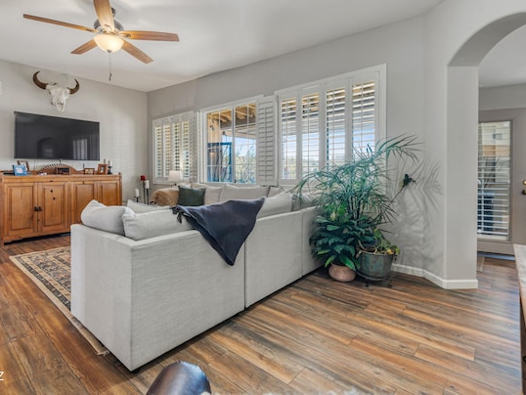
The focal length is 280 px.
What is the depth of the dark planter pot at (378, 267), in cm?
275.4
